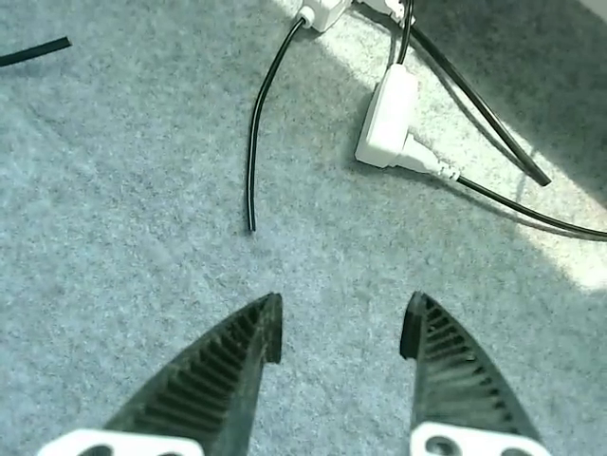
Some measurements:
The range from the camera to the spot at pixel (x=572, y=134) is twenty-seven centimetres.
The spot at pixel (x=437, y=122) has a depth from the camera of twenty-six centimetres.
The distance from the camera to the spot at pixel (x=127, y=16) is twenty-six centimetres.
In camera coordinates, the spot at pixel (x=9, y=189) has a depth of twenty-four centimetres.
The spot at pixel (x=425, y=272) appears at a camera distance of twenty-five centimetres.
